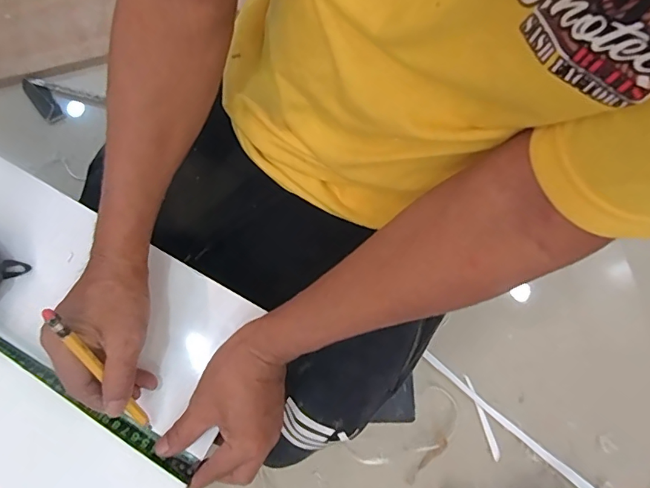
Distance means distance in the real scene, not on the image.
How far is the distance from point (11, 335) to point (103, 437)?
12.4 cm

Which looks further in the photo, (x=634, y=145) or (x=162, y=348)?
(x=162, y=348)

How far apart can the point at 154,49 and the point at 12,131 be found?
54.0cm

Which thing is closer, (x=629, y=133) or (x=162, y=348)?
(x=629, y=133)

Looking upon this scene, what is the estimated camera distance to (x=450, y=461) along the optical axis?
2.249 feet

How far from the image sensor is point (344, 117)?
35.1 centimetres

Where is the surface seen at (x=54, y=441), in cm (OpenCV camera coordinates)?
(-24.0, 17.4, 39.6)

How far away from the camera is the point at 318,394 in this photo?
0.494m

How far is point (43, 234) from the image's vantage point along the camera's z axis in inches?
16.79

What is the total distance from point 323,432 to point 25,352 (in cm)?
30.6

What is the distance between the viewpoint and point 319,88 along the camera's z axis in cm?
35.6

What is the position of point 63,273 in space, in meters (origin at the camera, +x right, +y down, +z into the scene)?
(-0.248, 0.028, 0.425)

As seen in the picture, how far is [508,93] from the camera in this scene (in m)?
0.261

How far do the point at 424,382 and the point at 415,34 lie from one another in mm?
551

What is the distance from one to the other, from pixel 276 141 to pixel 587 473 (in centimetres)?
64.7

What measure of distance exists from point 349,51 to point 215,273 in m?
0.304

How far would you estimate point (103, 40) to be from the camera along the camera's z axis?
78.4 centimetres

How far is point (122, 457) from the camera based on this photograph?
403 mm

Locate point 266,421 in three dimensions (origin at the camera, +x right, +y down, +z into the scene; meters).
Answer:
(-0.049, 0.142, 0.376)

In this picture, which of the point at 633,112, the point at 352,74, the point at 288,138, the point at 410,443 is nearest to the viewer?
the point at 633,112

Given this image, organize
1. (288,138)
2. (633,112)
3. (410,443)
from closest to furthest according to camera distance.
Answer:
(633,112) < (288,138) < (410,443)

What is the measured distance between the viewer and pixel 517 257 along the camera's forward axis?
0.956ft

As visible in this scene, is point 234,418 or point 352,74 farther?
point 234,418
